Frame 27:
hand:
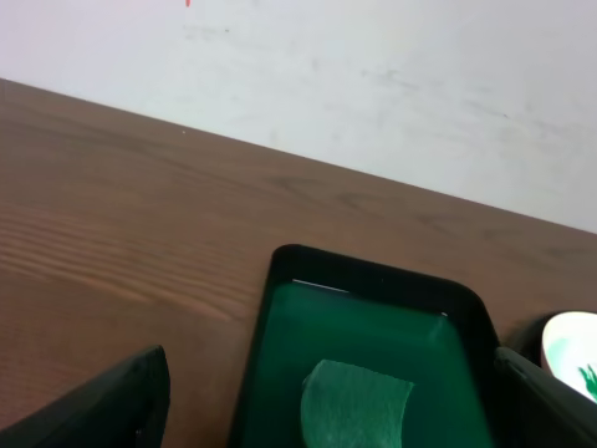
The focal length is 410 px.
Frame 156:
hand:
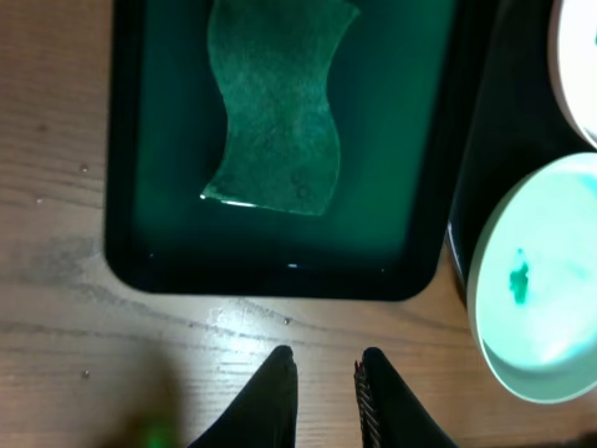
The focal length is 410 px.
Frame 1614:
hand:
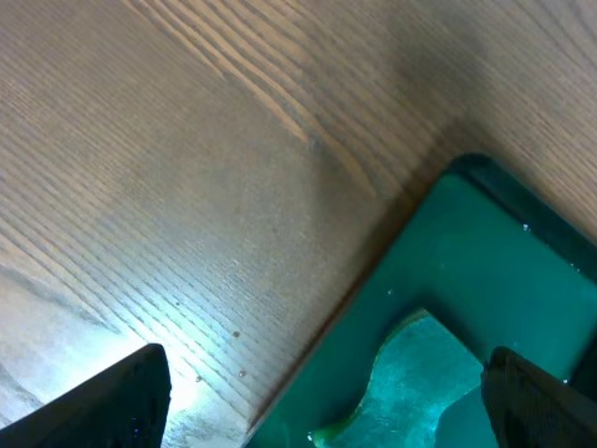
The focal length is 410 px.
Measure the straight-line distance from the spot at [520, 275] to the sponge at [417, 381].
4.6 in
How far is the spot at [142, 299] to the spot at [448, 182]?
9.1 in
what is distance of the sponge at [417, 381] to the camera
10.2 in
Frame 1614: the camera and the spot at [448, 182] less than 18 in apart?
yes
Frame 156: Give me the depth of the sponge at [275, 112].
8.4 in
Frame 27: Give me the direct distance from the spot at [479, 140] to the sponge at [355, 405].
18.1 in
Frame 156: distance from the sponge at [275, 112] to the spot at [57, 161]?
4.7 in
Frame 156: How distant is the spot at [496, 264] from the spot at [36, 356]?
11.9 in
